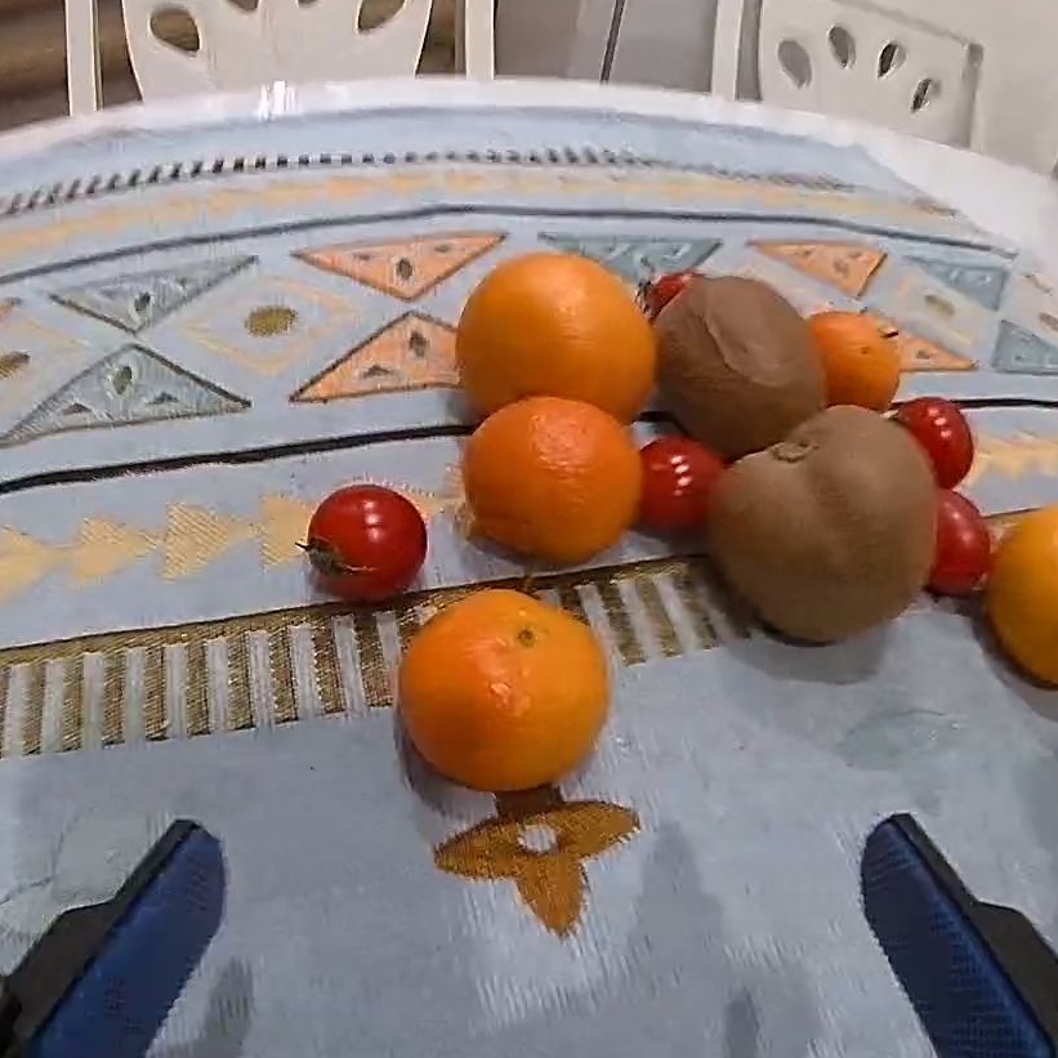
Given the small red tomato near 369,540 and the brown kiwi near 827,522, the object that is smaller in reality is the small red tomato.
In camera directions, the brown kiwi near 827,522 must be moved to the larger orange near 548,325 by 6.4 cm to the left, 5.5 cm up and 2.6 cm forward.
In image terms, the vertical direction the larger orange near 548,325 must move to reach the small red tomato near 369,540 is down.
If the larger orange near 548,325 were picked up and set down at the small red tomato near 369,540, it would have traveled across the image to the left.
